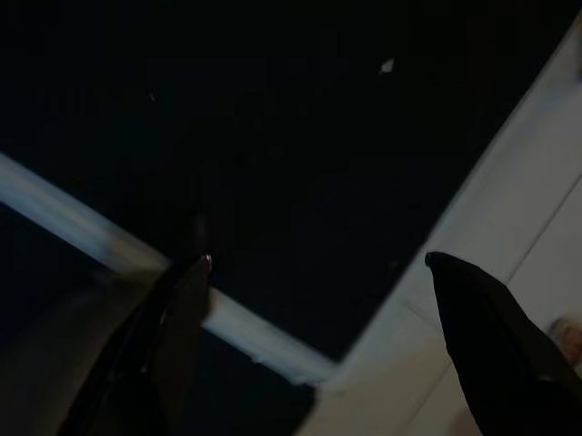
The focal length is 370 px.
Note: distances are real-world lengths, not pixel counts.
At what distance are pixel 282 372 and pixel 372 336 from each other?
0.170 meters

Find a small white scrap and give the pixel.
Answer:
(386,64)

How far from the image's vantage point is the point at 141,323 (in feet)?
0.246

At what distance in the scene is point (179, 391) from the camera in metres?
0.079

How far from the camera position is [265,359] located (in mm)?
628

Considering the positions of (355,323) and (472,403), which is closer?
(472,403)

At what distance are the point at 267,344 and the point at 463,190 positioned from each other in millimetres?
447

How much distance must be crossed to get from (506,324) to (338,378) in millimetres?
640

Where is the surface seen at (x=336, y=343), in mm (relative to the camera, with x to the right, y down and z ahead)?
(76, 224, 633)

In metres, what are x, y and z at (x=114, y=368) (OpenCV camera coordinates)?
(-0.031, 0.027, 0.065)

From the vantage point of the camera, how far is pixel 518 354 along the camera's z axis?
0.069 metres

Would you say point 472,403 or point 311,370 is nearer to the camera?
point 472,403

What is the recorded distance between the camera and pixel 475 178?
27.12 inches

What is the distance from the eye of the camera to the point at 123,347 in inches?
2.72

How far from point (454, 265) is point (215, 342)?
1.874ft

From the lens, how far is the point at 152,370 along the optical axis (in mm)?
69

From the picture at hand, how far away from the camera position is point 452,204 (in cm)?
68.1
